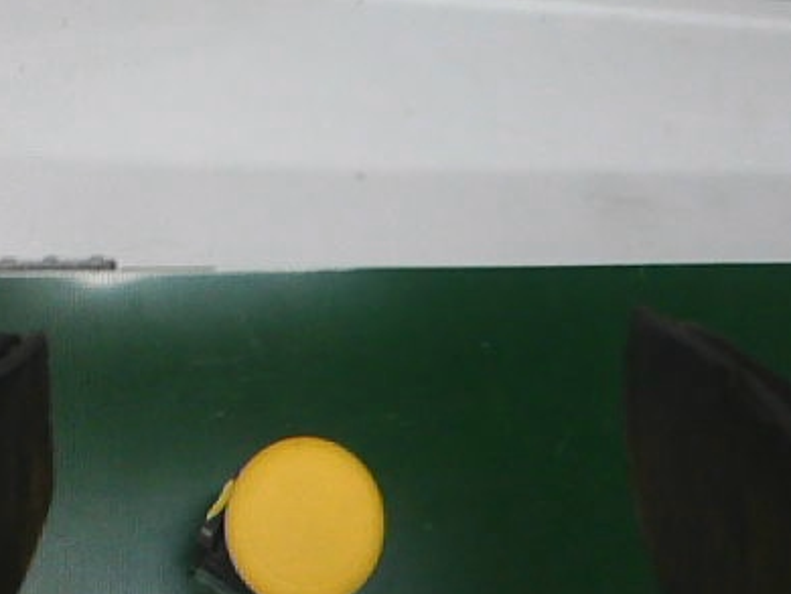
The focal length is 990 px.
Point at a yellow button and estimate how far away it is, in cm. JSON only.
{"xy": [305, 507], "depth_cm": 23.7}
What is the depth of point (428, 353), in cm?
33.6
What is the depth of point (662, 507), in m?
0.103
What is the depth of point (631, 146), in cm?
47.7
